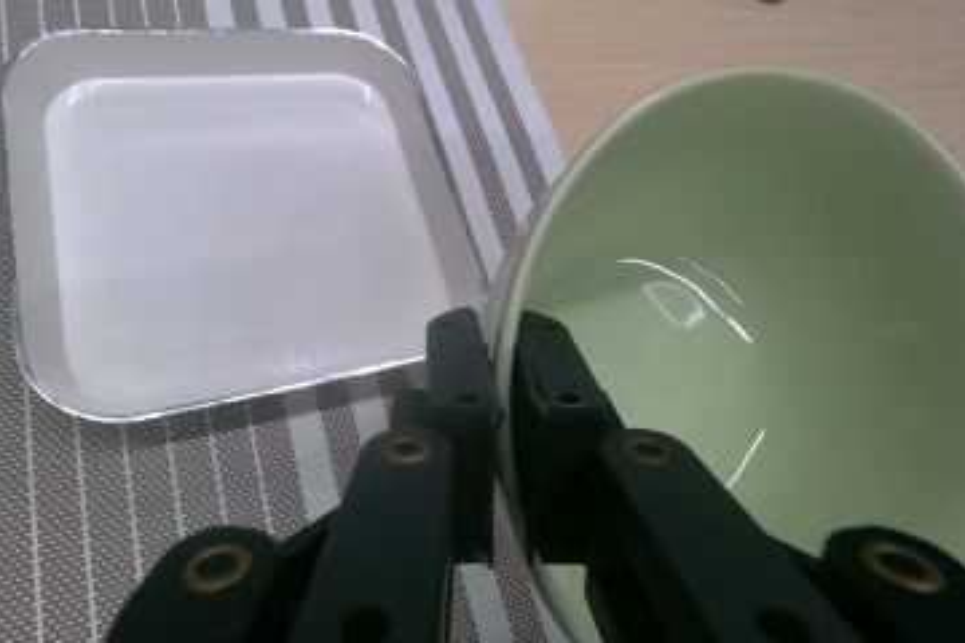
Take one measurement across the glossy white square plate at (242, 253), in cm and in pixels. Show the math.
Real span ≈ 15.6 cm
Edge pixels: (12, 231), (457, 205)
Apparent span = √((457 − 12)² + (231 − 205)²) = 446 px
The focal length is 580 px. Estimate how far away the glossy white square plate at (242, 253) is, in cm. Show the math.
Depth = focal length × real span / apparent span = 580 × 15.6 / 446 = 20.3 cm
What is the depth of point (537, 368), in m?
0.087
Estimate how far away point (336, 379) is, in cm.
19.4
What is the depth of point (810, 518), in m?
0.164
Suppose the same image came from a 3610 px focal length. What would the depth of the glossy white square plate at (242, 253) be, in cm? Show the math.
Depth = focal length × real span / apparent span = 3610 × 15.6 / 446 = 126.3 cm
